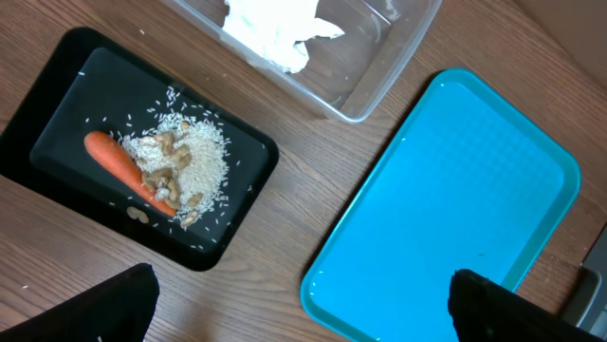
<question>Find the depth of the spot at pixel [422, 327]. Tell me briefly.</question>
<answer>The depth is 471 mm.</answer>
<question>distance camera the spot at pixel [264, 65]
Tell me briefly.</question>
<answer>The camera is 318 mm from the spot at pixel [264, 65].</answer>
<question>Say the depth of the spot at pixel [569, 71]. Tell me briefly.</question>
<answer>It's 481 mm away.</answer>
<question>In three-dimensional space, how far apart are the spot at pixel [264, 65] and the spot at pixel [519, 131]? Tell me briefly.</question>
<answer>My estimate is 407 mm.</answer>
<question>quick q: the spot at pixel [139, 217] under 200 mm from the cam?</question>
<answer>No</answer>
<question>The spot at pixel [519, 131] closer than the spot at pixel [83, 216]?</question>
<answer>No</answer>
